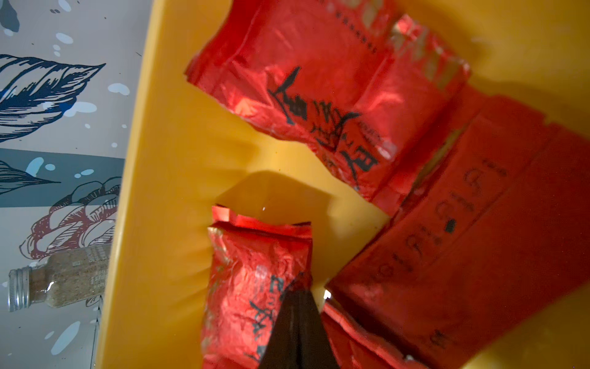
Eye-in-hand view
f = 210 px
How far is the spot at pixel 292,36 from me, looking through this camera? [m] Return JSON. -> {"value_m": 0.067}
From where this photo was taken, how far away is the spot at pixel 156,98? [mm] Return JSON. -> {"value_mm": 77}
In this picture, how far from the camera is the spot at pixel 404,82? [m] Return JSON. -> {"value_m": 0.069}
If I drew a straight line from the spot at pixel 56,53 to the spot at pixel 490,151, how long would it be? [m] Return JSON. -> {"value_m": 0.463}
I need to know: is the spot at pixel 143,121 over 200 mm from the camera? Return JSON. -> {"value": false}
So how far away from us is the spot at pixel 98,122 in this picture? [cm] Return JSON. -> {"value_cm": 33.0}
